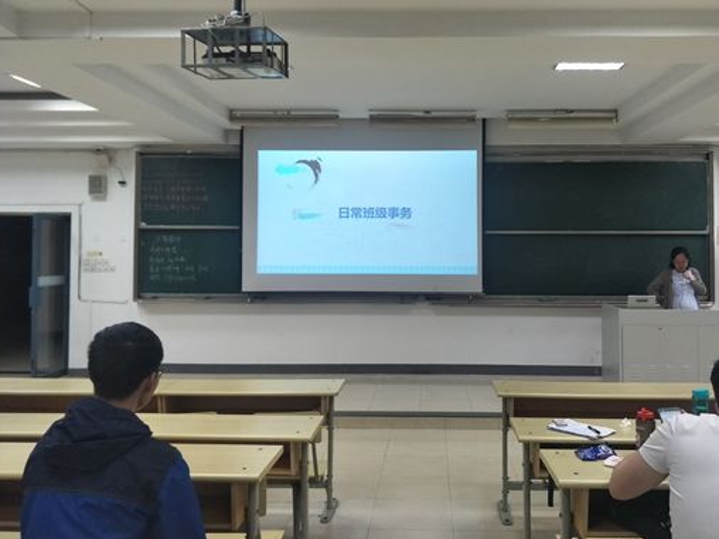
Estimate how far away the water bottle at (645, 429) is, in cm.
236.2
